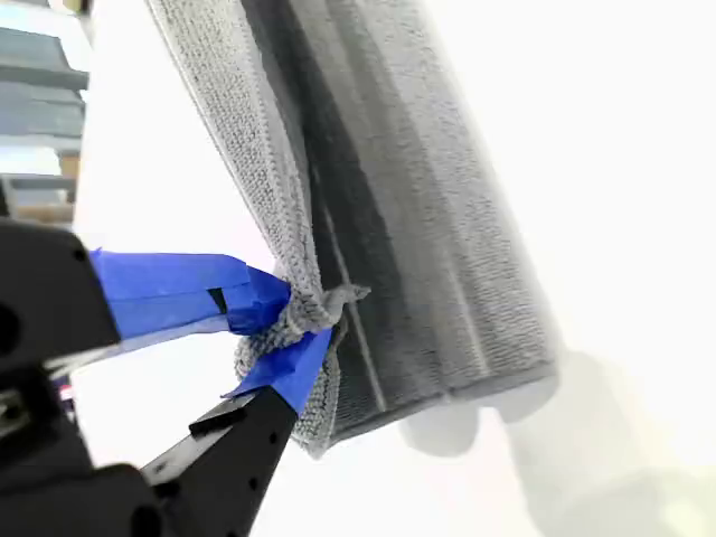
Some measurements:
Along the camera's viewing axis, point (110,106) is 46.8 centimetres out.
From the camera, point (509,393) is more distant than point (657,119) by 3.5 centimetres.
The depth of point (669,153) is 14.0 centimetres.
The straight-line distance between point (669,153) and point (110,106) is 47.0 centimetres.
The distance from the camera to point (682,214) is 13.9 centimetres.
